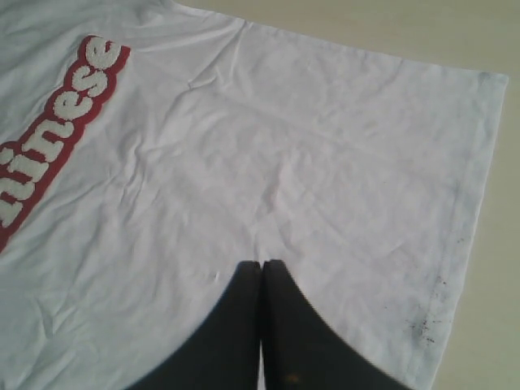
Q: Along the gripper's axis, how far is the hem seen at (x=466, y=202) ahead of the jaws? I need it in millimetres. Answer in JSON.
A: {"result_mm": 228}
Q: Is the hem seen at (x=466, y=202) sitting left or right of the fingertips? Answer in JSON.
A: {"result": "right"}
